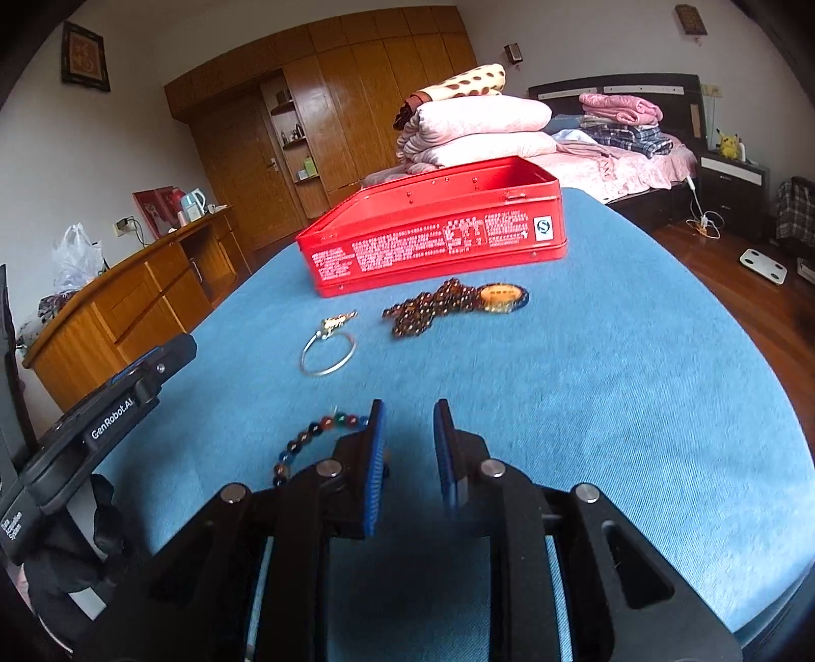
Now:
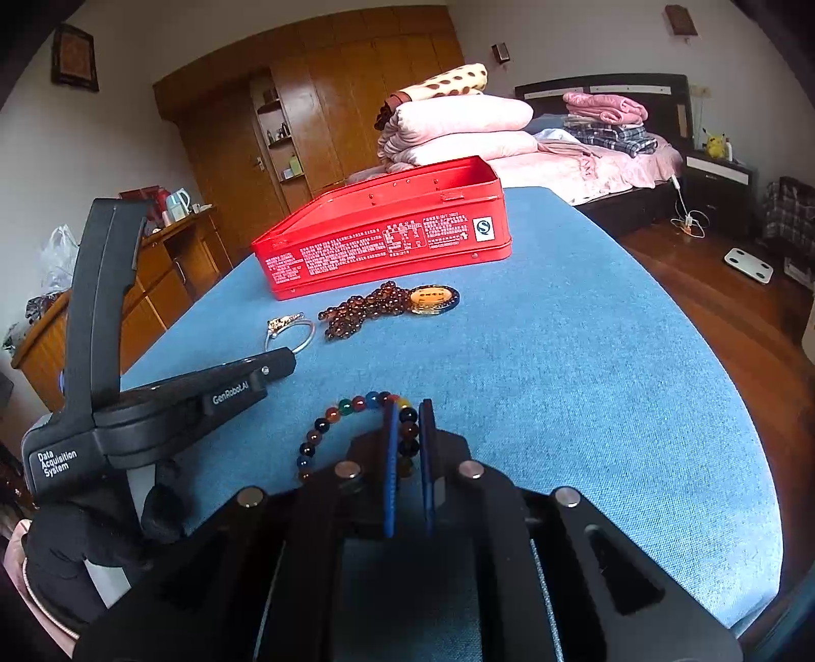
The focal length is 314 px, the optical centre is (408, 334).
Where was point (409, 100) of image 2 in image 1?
[430, 100]
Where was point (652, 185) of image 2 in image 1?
[668, 185]
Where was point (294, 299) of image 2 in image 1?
[342, 296]
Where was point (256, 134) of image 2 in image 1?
[270, 135]
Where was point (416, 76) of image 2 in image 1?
[429, 77]
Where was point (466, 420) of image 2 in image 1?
[564, 416]
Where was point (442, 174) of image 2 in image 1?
[480, 173]
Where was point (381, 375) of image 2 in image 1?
[465, 373]
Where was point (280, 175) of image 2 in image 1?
[295, 176]
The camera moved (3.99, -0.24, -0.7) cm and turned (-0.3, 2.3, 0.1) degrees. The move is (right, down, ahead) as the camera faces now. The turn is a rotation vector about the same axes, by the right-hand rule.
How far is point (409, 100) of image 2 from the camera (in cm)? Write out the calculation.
In image 1: (430, 100)
Lens distortion: too large to triangulate
Estimated depth ≈ 98.2 cm
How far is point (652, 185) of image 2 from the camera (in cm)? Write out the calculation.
In image 1: (668, 185)
Lens distortion: too large to triangulate
Estimated depth ≈ 119.4 cm
